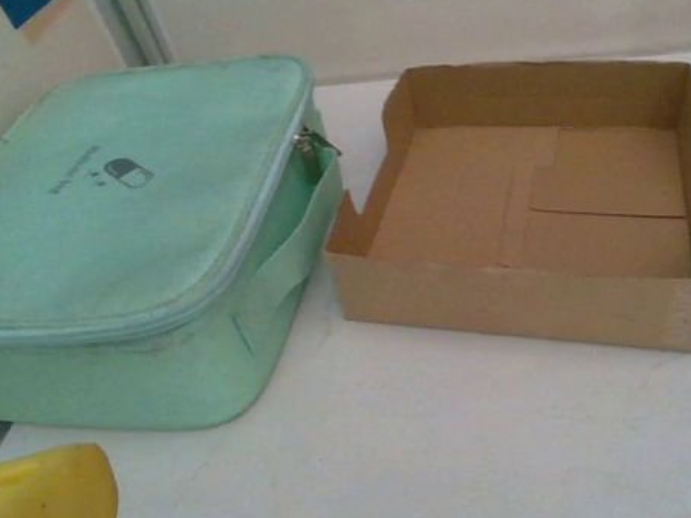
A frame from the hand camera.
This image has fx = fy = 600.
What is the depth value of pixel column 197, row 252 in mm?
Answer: I'd say 308 millimeters.
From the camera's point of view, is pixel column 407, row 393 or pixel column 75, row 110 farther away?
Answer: Pixel column 75, row 110 lies farther out.
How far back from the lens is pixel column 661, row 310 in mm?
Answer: Around 283 millimeters.
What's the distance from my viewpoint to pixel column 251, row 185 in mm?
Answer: 340 millimeters from the camera.
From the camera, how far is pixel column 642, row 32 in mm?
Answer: 537 millimeters, roughly.
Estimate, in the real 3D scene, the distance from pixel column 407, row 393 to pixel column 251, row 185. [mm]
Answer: About 143 millimeters.
